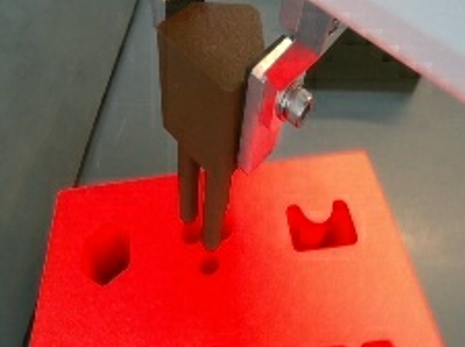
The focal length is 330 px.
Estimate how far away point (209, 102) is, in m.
0.125
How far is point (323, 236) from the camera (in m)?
0.224
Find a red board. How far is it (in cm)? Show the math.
Position in the image: (325, 329)
Endpoints: (40, 297), (422, 297)
Apparent size = 422 - 40 = 382 px
Real size: about 22.9 cm
Distance from the camera = focal length * real size / apparent size = 330 * 22.9 / 382 = 19.8 cm
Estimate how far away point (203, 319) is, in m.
0.189
